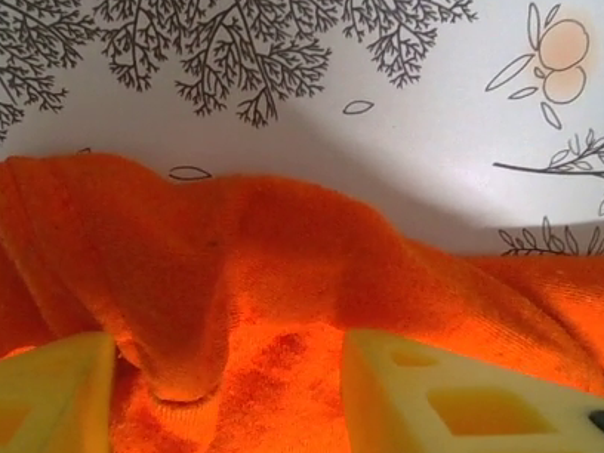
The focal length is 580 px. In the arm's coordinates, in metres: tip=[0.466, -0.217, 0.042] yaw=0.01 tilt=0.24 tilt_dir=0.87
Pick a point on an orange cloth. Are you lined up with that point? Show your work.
Orange cloth: pixel (230, 283)
Going straight down, the gripper lands at: (230, 355)
Error right in the picture ≈ 0.000 m
Error up in the picture ≈ 0.011 m
Picture right, in the arm's axes = (cos(yaw), sin(yaw)) = (cos(0.01), sin(0.01)) = (1.000, 0.010)
Picture up, in the arm's axes = (-sin(yaw), cos(yaw)) = (-0.010, 1.000)
Move = error right × picture right + error up × picture up = 0.000 × (1.000, 0.010) + 0.011 × (-0.010, 1.000) = (0.000, 0.011) m
Goal = tip + move = (0.466, -0.217) + (0.000, 0.011) = (0.466, -0.206) m
Length of the move = √(0.000² + 0.011²) = 0.011 m
Lined up (within 0.02 m)? 0.011 < 0.02, so yes
